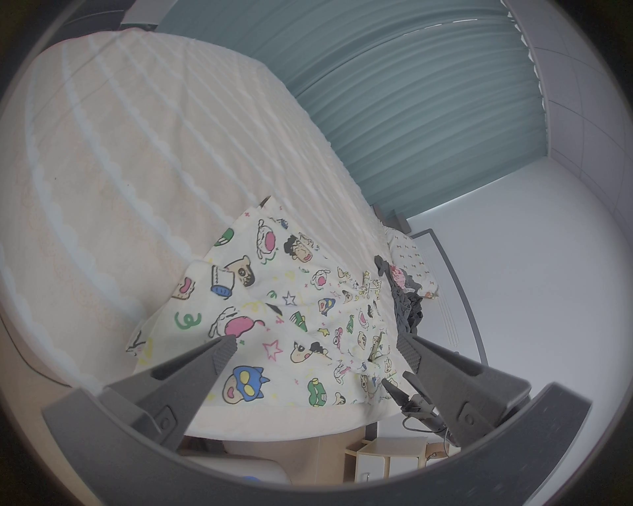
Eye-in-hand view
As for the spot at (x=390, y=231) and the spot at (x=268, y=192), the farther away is the spot at (x=390, y=231).
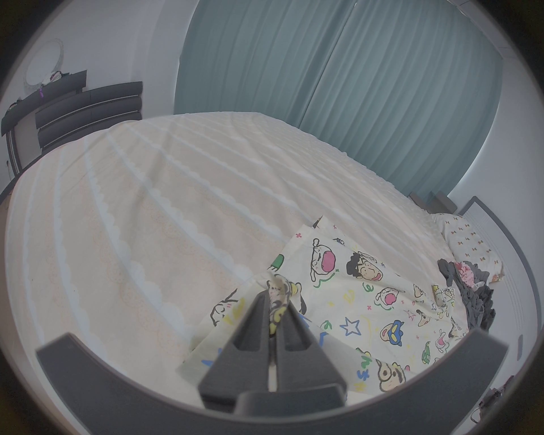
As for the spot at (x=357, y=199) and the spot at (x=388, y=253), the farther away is the spot at (x=357, y=199).
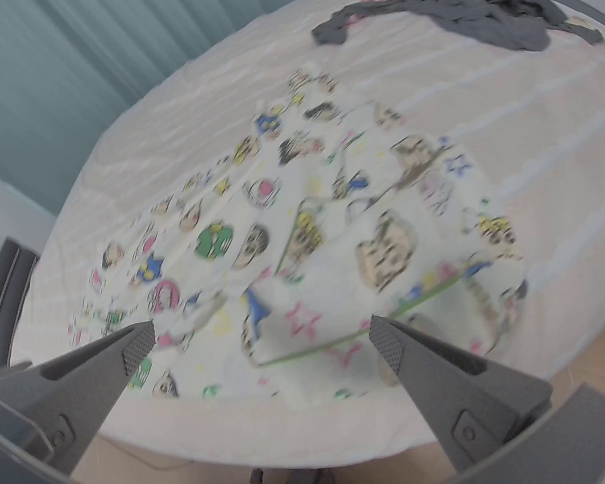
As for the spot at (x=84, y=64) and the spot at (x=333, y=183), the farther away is the spot at (x=84, y=64).
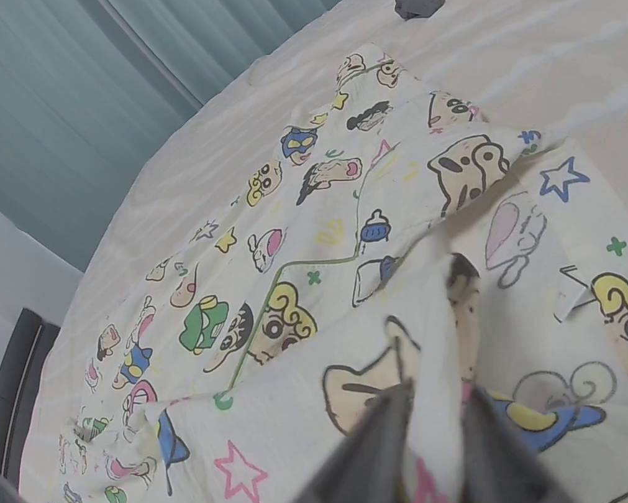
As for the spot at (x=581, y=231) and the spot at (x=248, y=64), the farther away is the spot at (x=248, y=64).
